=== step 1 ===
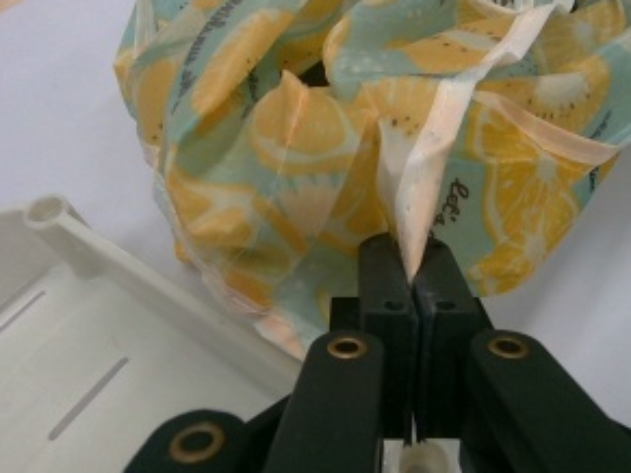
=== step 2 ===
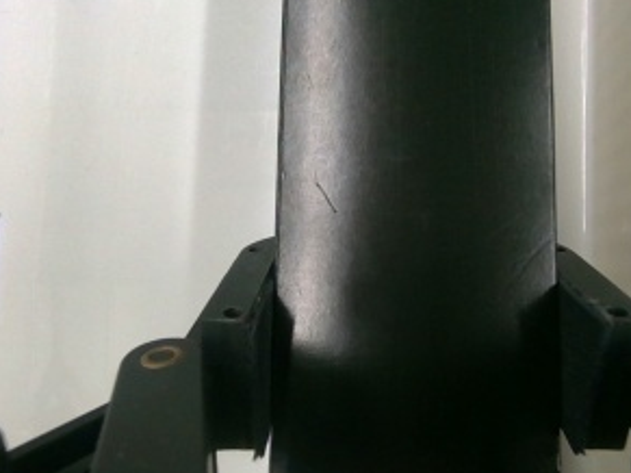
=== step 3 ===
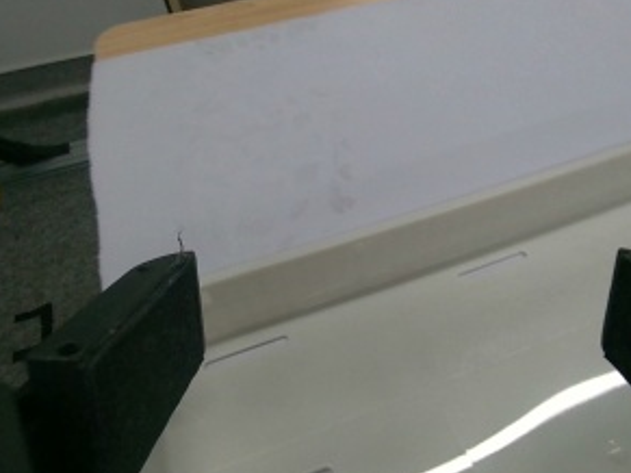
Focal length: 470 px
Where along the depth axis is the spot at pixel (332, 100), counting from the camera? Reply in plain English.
About 295 millimetres.
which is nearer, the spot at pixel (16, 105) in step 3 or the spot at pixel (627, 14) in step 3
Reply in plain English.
Looks like the spot at pixel (627, 14) in step 3.
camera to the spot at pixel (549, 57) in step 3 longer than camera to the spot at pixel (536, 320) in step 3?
Yes.
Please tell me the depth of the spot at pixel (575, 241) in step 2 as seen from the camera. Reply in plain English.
About 131 millimetres.
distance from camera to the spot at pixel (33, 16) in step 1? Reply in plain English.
Looks like 356 millimetres.
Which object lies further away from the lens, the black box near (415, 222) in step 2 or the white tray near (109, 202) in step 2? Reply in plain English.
The white tray lies farther out.
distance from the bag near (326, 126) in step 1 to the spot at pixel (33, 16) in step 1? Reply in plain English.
Best guess: 354 millimetres.
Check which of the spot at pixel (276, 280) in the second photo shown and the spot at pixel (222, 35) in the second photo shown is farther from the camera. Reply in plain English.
The spot at pixel (222, 35) in the second photo shown.
